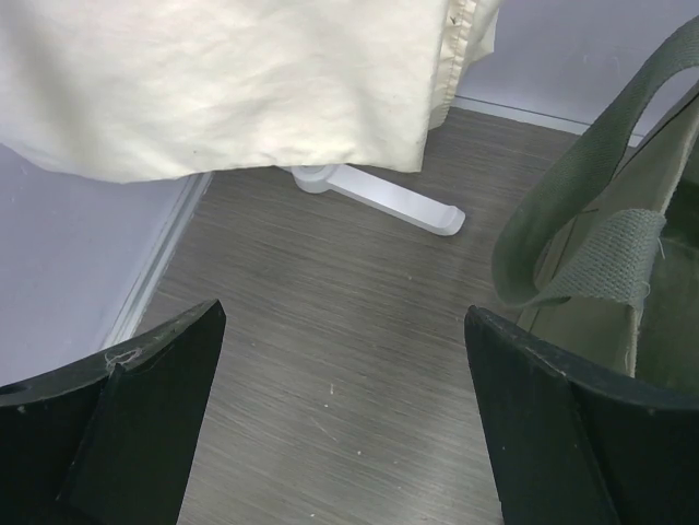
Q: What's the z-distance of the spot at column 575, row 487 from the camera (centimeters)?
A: 7.9 centimeters
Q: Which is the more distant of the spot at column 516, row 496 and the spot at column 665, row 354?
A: the spot at column 665, row 354
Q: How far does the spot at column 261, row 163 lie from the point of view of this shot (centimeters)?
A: 35.1 centimeters
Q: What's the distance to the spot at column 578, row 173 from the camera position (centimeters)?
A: 27.3 centimeters
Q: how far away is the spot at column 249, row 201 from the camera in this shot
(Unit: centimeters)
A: 52.9 centimeters
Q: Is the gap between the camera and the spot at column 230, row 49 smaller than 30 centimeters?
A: yes
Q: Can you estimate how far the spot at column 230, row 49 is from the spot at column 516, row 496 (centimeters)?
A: 26.1 centimeters
